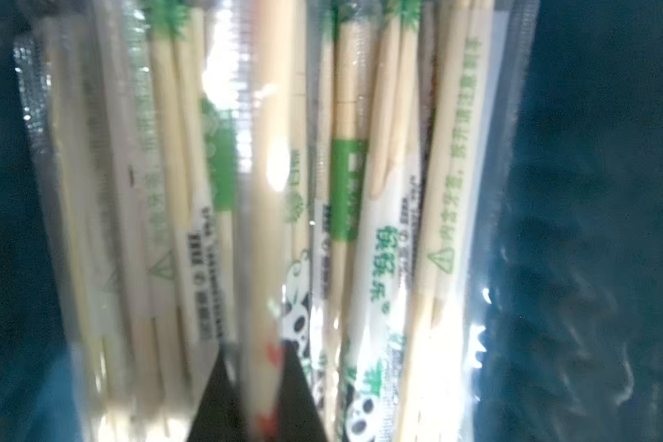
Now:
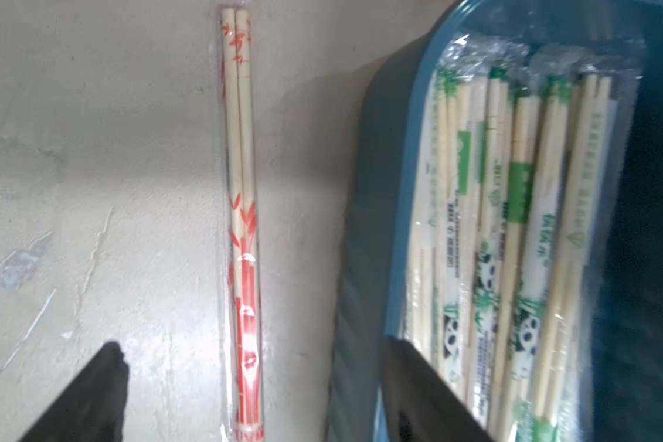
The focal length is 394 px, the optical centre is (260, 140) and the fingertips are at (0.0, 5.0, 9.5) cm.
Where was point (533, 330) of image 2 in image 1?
[367, 415]
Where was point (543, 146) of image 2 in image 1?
[378, 107]
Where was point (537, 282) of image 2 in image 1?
[370, 340]
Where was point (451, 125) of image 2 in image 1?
[186, 89]
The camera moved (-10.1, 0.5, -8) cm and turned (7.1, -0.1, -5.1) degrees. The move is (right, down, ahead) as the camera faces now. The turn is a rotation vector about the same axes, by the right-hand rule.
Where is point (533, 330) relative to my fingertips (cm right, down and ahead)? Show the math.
In image 1: (367, 415)
Lens distortion: small
Corrected for the turn = (367, 415) rotated by (-7.1, 0.1, 5.1) degrees = (349, 505)
Parallax in x = 349 - 533 = -184 px
Pixels from centre = 349 - 260 = 89 px
Depth = (focal length * move right - pixels from centre * move ahead) / parallax = (394 * (-10.1) - 89 * (-8)) / (-184) = (-3979.4 - (-712)) / (-184) = -3267.4 / (-184) = 17.8 cm
Right of the camera ~ 12.4 cm
Down from the camera ~ 8.1 cm
Offset = (right, down, depth) - fingertips = (12.4, 8.1, 17.8) - (0.0, 5.0, 9.5) = (12.4, 3.1, 8.3) cm
Would the fingertips close on that exact spot? no
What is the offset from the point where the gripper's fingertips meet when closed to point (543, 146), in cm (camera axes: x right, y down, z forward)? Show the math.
In image 1: (378, 107)
Lens distortion: small
Corrected for the turn = (378, 107) rotated by (-7.1, 0.1, 5.1) degrees = (379, 166)
Parallax in x = 379 - 543 = -164 px
Pixels from centre = 379 - 260 = 119 px
Depth = (focal length * move right - pixels from centre * move ahead) / parallax = (394 * (-10.1) - 119 * (-8)) / (-164) = (-3979.4 - (-952)) / (-164) = -3027.4 / (-164) = 18.5 cm
Right of the camera = (x - centre x) * depth / focal length = (543 - 260) * 18.5 / 394 = 13.3 cm
Down from the camera = (y - centre y) * depth / focal length = (146 - 140) * 18.5 / 394 = 0.3 cm
Offset = (right, down, depth) - fingertips = (13.3, 0.3, 18.5) - (0.0, 5.0, 9.5) = (13.3, -4.7, 9.0) cm
Would the fingertips close on that exact spot? no
